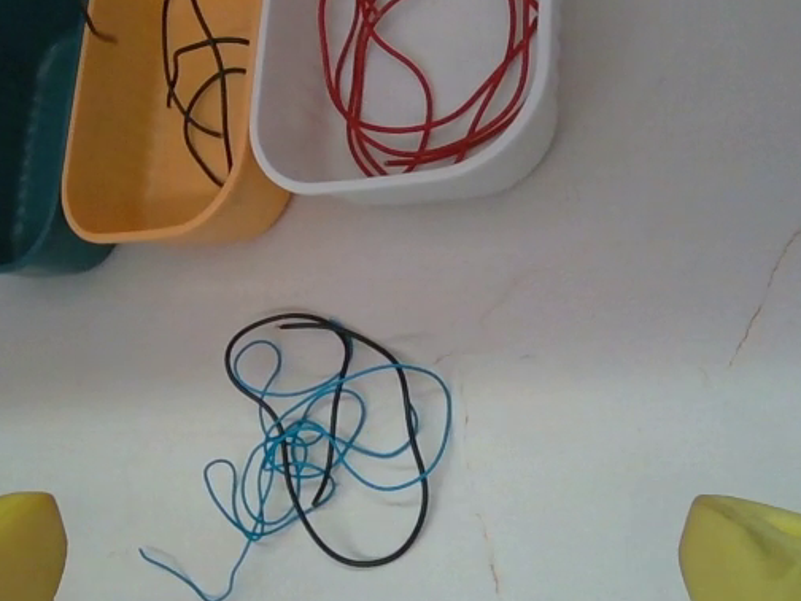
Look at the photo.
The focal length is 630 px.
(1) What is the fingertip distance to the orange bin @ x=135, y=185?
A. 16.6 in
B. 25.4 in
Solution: A. 16.6 in
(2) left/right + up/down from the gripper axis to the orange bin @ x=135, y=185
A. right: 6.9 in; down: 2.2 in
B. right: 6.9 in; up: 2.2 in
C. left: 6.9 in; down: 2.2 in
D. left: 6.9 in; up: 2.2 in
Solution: C. left: 6.9 in; down: 2.2 in
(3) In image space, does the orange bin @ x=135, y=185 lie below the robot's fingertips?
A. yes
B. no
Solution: B. no
